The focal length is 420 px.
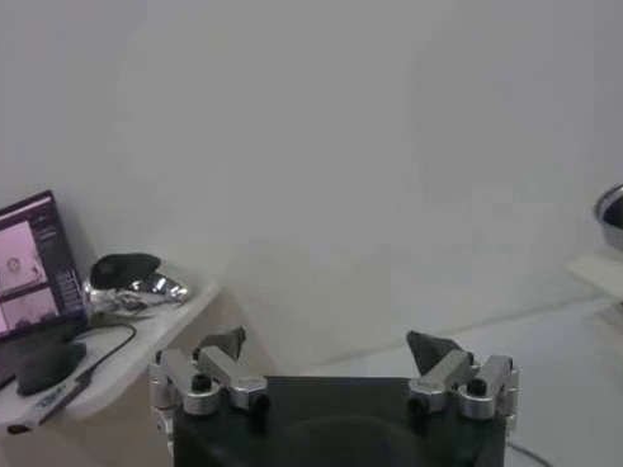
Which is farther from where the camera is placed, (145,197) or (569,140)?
(145,197)

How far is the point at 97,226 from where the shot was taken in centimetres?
77.8

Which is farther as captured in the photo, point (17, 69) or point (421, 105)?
point (17, 69)

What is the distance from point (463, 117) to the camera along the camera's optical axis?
0.63 metres

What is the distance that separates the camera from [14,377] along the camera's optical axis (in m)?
0.60

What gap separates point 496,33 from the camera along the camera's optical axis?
0.60 metres

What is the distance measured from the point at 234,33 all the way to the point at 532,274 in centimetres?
60.9

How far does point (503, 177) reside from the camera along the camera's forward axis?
0.64 metres

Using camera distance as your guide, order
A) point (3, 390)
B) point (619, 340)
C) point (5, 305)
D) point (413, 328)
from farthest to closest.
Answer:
point (5, 305)
point (413, 328)
point (3, 390)
point (619, 340)

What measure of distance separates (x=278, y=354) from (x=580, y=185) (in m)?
0.57

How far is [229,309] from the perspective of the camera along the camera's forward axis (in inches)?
30.35

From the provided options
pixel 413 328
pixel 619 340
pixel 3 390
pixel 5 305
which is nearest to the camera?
pixel 619 340

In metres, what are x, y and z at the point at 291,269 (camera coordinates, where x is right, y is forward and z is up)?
(-0.036, 0.732, -0.063)

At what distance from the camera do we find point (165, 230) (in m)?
0.76

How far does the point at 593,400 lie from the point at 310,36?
2.001 ft

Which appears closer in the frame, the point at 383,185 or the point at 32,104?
the point at 383,185

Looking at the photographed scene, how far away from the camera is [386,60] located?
0.63 meters

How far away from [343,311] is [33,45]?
70.9 cm

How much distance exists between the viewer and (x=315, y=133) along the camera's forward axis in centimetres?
67.1

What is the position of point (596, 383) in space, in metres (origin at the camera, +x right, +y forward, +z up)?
(0.336, 0.484, -0.176)

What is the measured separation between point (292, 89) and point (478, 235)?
377 millimetres

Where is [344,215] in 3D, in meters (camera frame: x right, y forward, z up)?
(0.055, 0.694, 0.030)

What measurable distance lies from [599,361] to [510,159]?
30.1cm
